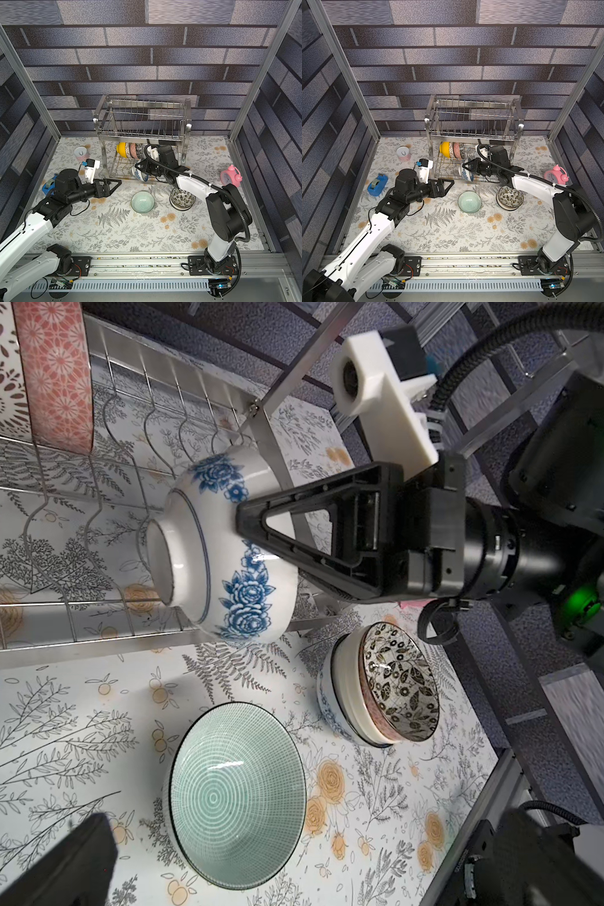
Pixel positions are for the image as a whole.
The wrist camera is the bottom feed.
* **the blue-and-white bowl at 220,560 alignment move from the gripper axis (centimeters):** left by 4, up by 2
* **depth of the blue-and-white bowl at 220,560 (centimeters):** 20
